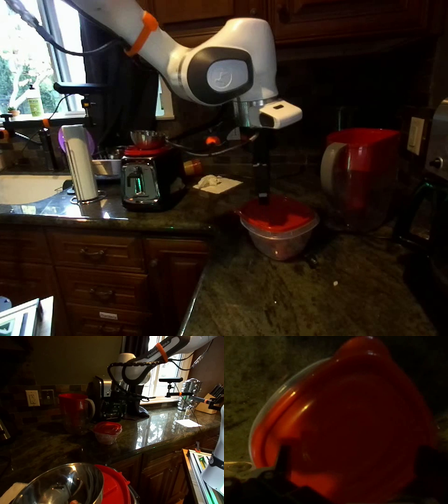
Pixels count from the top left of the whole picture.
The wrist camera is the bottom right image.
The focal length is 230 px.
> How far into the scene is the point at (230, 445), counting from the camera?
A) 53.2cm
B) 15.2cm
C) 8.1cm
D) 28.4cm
D)
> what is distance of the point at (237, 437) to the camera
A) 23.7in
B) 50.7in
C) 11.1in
C)
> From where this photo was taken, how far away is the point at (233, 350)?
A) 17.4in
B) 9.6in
B)
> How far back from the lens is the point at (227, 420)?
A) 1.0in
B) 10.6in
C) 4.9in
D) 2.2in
B)
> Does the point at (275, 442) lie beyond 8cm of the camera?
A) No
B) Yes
B)
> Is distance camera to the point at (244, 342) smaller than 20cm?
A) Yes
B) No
B)
